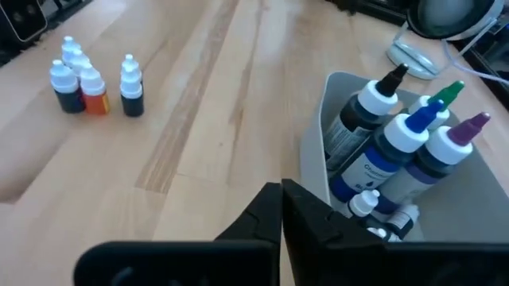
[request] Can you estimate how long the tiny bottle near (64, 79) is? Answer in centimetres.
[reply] 4.8 cm
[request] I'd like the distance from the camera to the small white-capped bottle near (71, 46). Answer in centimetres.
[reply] 22.2 cm
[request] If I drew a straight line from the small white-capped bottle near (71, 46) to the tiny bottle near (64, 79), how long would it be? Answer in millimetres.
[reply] 37 mm
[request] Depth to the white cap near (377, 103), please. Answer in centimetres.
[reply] 20.0 cm
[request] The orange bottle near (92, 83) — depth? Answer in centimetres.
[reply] 21.2 cm
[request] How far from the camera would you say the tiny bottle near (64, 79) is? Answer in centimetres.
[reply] 20.6 cm
